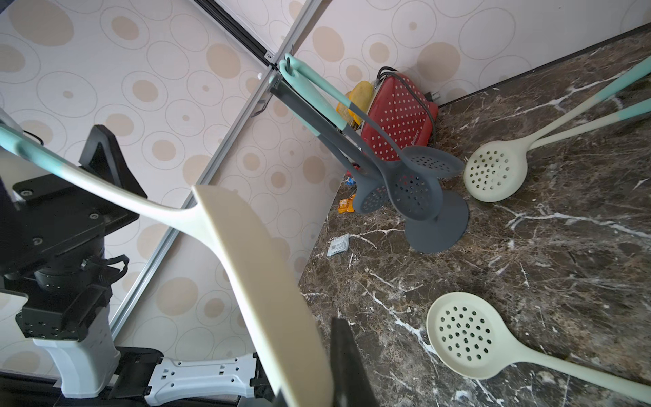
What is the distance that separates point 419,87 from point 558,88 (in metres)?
0.322

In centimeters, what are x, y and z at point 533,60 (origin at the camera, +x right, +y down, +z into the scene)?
(45.4, -28.6, 49.4)

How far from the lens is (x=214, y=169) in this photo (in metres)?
0.710

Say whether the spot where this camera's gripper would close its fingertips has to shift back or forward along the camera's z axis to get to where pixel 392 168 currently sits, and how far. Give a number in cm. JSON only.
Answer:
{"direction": "forward", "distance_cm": 29.7}

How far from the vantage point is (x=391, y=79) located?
557mm

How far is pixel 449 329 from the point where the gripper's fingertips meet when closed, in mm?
340

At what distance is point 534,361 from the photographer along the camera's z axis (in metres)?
0.280

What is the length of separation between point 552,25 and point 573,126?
0.213 metres

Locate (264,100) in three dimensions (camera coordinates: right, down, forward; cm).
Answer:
(-21.3, -34.1, 81.8)

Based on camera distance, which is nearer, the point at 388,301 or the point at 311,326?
the point at 311,326

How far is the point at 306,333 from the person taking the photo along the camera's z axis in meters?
0.074

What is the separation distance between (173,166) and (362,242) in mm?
594

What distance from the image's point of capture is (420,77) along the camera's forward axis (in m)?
0.647

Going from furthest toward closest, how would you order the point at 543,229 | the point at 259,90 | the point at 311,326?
1. the point at 259,90
2. the point at 543,229
3. the point at 311,326

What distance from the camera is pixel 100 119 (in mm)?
595

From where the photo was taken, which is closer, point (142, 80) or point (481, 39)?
point (481, 39)

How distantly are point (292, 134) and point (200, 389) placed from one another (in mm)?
736

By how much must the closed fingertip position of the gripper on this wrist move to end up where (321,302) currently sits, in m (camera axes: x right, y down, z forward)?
(-0.009, 0.219, 0.559)

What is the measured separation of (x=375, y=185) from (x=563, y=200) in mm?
275

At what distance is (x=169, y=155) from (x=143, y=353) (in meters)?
0.474

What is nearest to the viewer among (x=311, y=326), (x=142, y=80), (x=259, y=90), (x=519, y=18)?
(x=311, y=326)

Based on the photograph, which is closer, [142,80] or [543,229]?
[543,229]

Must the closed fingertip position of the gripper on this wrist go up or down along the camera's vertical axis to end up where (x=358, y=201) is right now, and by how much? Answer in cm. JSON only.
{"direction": "up", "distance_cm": 5.1}

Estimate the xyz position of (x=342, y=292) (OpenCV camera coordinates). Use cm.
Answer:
(4.9, 22.4, 60.4)

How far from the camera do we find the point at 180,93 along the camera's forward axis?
0.688 m

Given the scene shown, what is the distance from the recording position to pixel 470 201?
1.479ft

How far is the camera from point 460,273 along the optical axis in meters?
0.402
